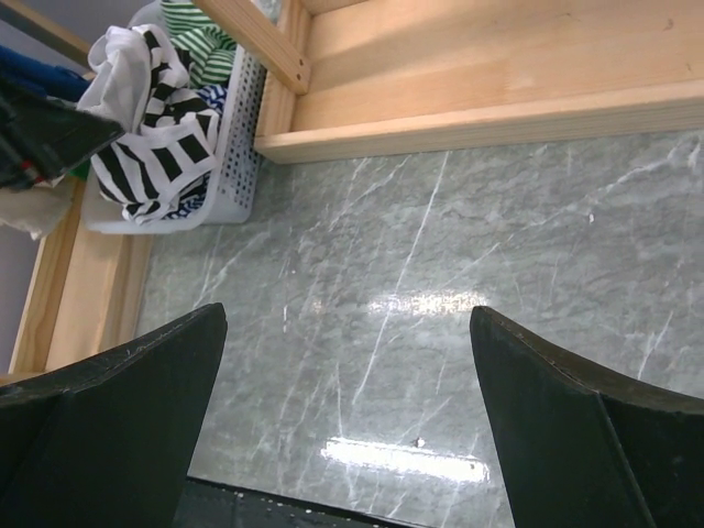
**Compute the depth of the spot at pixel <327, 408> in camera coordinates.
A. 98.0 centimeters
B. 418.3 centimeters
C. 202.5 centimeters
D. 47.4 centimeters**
D

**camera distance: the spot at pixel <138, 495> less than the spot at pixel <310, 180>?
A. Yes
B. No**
A

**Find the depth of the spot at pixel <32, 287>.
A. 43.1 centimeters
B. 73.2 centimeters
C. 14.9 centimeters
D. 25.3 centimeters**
B

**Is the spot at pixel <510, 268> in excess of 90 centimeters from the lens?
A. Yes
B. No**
B

